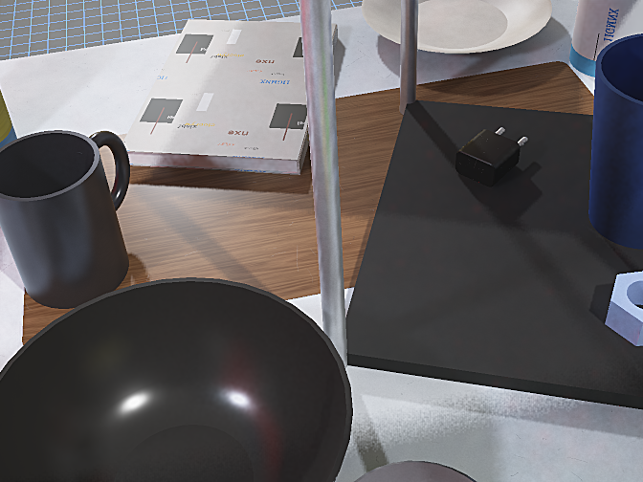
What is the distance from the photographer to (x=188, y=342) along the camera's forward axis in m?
0.49

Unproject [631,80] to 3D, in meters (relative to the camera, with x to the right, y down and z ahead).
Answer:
(0.194, -0.100, 0.548)

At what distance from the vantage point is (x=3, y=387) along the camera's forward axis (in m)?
0.43

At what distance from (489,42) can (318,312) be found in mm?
346

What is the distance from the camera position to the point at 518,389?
492 mm

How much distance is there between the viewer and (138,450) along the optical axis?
0.47 metres

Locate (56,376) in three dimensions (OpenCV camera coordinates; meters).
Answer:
(-0.141, 0.072, 0.463)

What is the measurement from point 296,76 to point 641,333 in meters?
0.36

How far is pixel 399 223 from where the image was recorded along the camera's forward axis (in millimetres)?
586

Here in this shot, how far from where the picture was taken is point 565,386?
48.1cm

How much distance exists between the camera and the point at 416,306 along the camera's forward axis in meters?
0.53

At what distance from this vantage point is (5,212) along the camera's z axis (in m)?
0.51

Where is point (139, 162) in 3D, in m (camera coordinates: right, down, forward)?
(-0.140, -0.060, 0.667)

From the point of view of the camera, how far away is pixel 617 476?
450mm
